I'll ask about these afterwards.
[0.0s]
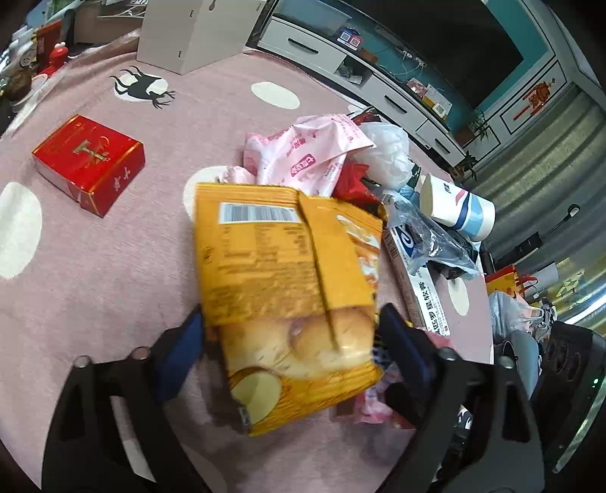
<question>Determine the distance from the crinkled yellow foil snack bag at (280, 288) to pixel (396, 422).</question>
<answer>4.8 in</answer>
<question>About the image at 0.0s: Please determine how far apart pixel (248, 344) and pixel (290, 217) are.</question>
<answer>2.4 in</answer>
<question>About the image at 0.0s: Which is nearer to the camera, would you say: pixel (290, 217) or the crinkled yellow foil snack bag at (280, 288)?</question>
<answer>the crinkled yellow foil snack bag at (280, 288)</answer>
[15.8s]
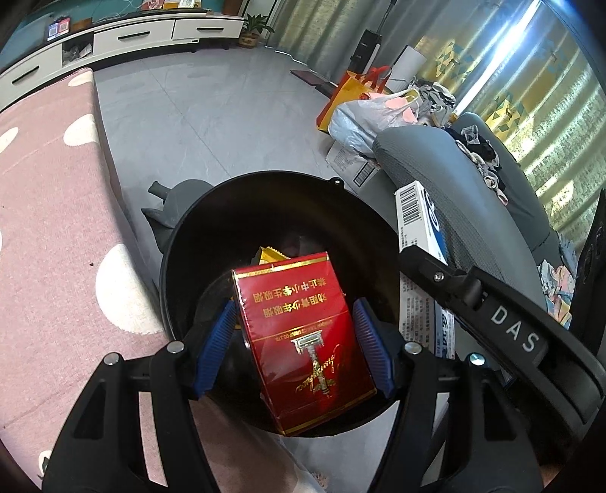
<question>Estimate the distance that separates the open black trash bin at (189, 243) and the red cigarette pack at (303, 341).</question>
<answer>4.3 in</answer>
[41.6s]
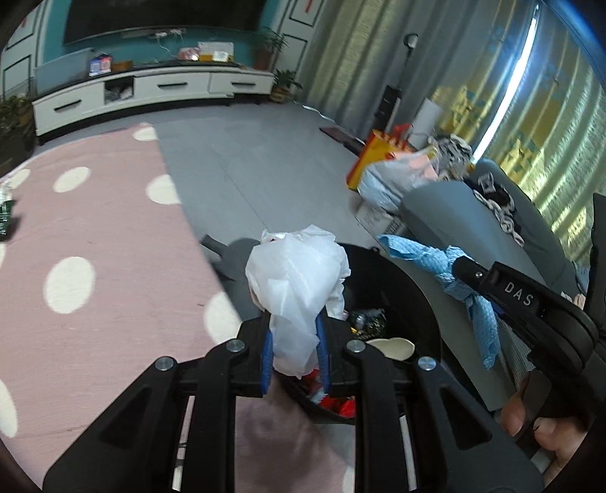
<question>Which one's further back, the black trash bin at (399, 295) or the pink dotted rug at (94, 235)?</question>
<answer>the black trash bin</answer>
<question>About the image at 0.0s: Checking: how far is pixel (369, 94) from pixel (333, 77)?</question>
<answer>12.4 in</answer>
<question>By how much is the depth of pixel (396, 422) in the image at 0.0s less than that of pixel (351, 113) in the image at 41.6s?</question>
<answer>74.1 in</answer>
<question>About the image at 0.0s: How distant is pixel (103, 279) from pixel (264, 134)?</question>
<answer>7.9 in</answer>
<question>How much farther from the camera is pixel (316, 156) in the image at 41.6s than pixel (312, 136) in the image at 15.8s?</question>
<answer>15.1 in</answer>
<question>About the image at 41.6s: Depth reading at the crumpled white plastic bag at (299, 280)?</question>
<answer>4.2 in</answer>
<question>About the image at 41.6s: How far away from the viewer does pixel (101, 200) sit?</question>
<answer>9.1 in</answer>
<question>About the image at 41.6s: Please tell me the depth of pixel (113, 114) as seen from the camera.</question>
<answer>44.7 in</answer>
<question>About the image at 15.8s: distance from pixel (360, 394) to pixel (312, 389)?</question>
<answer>1.1 in</answer>
